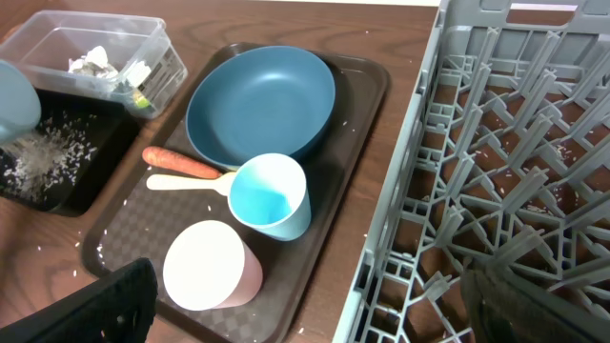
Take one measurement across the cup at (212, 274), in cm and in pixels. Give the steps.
True size ≈ 7.5 cm
Edges: (206, 221), (216, 307)
Size in pixels = sqrt((216 - 206)^2 + (307 - 221)^2) = 87 px
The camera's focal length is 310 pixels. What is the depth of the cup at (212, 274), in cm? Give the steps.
Distance from the camera = focal length * true size / size in pixels = 310 * 7.5 / 87 = 26.7 cm
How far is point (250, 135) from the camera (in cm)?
43.3
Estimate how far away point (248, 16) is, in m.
0.579
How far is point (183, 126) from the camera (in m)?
0.477
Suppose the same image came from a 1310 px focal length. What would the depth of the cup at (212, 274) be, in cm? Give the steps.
Distance from the camera = focal length * true size / size in pixels = 1310 * 7.5 / 87 = 112.9 cm
